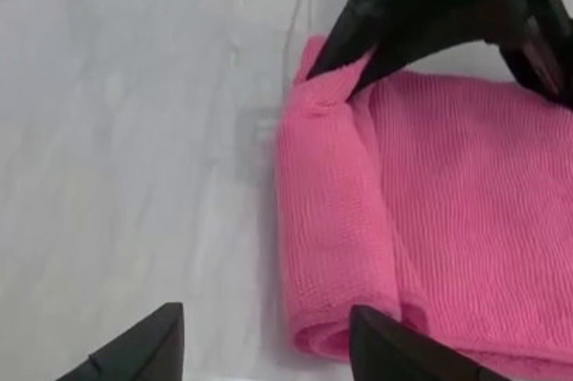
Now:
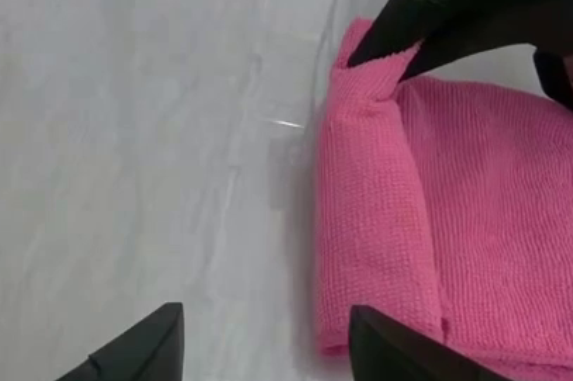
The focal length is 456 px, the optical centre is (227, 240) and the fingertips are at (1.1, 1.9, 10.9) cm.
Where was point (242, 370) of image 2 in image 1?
[225, 364]
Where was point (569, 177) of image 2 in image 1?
[549, 168]
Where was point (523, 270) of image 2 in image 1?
[503, 264]
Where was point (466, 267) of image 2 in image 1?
[446, 263]
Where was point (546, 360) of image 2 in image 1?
[528, 353]
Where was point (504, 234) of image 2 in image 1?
[485, 228]
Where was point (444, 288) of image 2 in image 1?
[423, 283]
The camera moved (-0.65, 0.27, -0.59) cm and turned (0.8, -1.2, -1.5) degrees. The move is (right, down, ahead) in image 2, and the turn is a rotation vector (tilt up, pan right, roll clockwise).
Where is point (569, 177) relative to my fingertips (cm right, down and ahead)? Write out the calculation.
Match in image 1: (549, 168)
Lens distortion: small
Without the rotation = (549, 168) rotated by (-0.8, 1.2, 1.5) degrees = (565, 182)
Parallax in y = 182 − 177 = 5 px, too small to triangulate
Depth by eye ≈ 20.9 cm
Right of the camera ≈ 15.9 cm
Down from the camera ≈ -2.9 cm
From the fingertips = (right, down, depth) − fingertips = (15.9, -2.9, 20.9) − (1.1, 1.9, 10.9) = (14.8, -4.8, 10.0) cm
Is that point where the fingertips would close? no
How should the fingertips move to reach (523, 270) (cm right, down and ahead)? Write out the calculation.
Match in image 1: (503, 264)
Lens distortion: small
Without the rotation = (503, 264) rotated by (-0.8, 1.2, 1.5) degrees = (516, 278)
Parallax in y = 278 − 270 = 8 px, too small to triangulate
Depth by eye ≈ 18.7 cm
Right of the camera = (x − centre x) × depth ÷ focal length = (523 − 227) × 18.7 ÷ 456 = 12.1 cm
Down from the camera = (y − centre y) × depth ÷ focal length = (270 − 240) × 18.7 ÷ 456 = 1.2 cm
From the fingertips = (right, down, depth) − fingertips = (12.1, 1.2, 18.7) − (1.1, 1.9, 10.9) = (11.0, -0.7, 7.8) cm
Is that point where the fingertips would close? no
